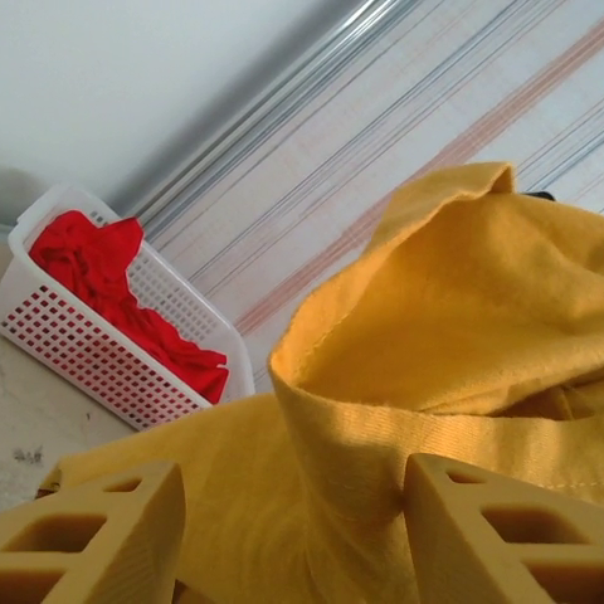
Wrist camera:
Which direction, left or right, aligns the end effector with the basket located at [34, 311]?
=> left
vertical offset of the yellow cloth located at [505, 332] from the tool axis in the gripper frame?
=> up 1.0 cm
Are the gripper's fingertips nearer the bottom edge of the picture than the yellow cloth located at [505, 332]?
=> yes
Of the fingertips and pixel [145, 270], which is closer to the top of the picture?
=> pixel [145, 270]
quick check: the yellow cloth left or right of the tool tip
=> right
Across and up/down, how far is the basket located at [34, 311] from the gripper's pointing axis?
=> left 24.4 cm, down 14.4 cm
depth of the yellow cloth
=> 12.3 cm
